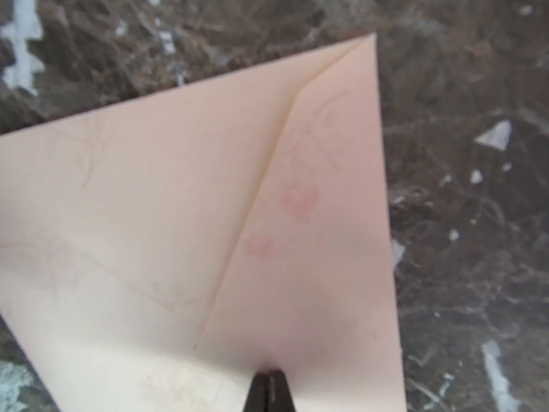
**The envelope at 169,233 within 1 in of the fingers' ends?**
No

